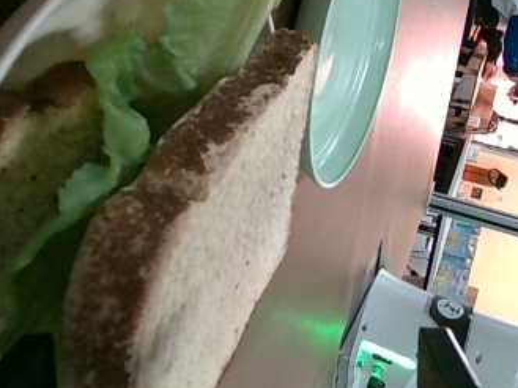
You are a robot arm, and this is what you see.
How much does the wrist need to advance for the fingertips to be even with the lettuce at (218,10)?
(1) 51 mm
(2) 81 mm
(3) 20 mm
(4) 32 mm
(1) 51 mm
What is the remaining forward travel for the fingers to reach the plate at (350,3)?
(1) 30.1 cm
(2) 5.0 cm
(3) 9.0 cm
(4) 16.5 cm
(1) 30.1 cm
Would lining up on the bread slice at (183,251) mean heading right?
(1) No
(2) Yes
(1) No
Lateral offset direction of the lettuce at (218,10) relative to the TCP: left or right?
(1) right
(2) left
(2) left
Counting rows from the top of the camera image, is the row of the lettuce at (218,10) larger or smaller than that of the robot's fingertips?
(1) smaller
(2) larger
(1) smaller
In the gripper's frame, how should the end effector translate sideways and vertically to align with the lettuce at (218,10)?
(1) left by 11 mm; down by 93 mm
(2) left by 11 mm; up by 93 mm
(2) left by 11 mm; up by 93 mm
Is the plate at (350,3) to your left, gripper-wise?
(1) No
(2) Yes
(1) No
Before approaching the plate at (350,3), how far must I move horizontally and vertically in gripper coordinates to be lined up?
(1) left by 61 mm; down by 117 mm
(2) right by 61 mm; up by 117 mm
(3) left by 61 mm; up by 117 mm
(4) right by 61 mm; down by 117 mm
(2) right by 61 mm; up by 117 mm
